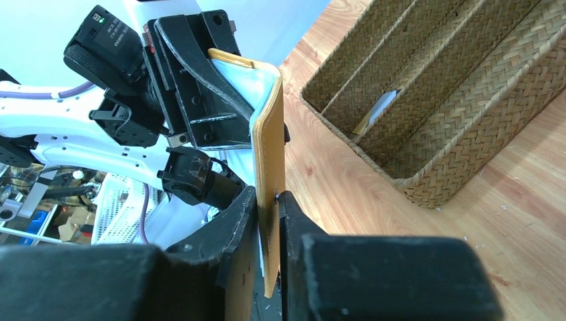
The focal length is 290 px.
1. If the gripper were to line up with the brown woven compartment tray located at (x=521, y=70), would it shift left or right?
right
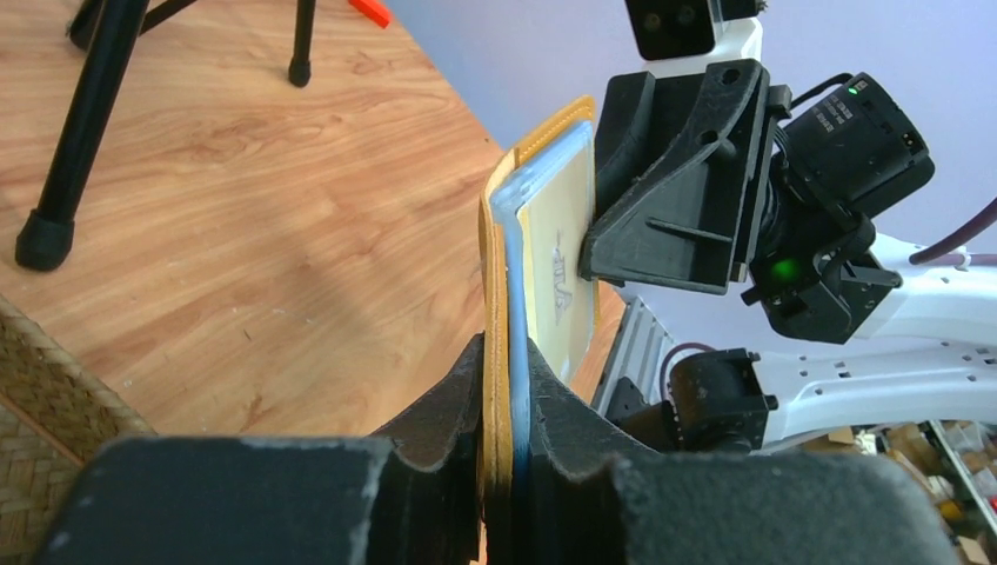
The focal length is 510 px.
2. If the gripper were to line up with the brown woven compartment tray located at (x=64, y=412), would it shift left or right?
left
